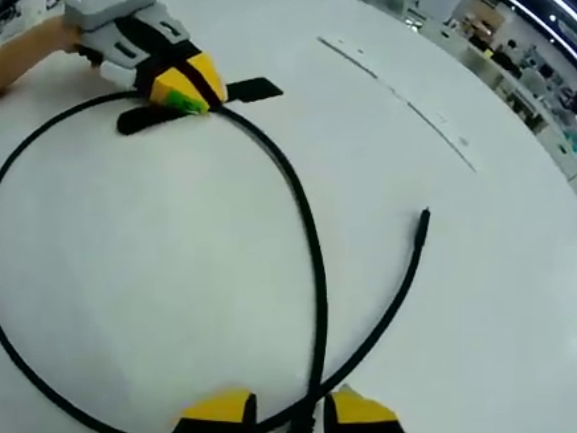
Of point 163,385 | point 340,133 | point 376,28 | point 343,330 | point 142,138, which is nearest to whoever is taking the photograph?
point 163,385

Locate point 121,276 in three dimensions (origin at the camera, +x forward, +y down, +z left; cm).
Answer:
(12.5, 2.9, 8.8)

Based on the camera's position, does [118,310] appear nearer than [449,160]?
Yes

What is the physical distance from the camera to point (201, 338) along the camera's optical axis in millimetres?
120

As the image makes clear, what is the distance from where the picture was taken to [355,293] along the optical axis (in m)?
0.153

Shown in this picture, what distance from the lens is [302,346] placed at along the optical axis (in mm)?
129

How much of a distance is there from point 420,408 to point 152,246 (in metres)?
0.181

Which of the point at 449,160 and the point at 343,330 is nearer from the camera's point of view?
the point at 343,330

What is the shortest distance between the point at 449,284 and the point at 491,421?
0.118 meters

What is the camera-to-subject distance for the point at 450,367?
14.0cm

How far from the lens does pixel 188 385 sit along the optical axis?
0.105 metres

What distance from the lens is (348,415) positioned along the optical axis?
76 mm

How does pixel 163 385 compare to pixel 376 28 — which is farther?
pixel 376 28

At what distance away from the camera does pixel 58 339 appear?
0.315ft

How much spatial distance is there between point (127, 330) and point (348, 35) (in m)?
0.527

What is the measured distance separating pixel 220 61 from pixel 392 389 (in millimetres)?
324

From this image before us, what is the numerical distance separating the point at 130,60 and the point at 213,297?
18.4 centimetres

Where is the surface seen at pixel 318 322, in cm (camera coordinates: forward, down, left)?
(13.5, 5.4, -1.6)

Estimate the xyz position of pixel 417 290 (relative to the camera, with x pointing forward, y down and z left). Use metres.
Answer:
(0.164, 0.047, -0.085)

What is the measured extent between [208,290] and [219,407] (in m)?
0.064

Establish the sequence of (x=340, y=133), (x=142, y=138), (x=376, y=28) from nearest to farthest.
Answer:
(x=142, y=138)
(x=340, y=133)
(x=376, y=28)

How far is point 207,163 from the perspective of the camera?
0.178 m

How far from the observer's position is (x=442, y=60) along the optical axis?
0.561 meters
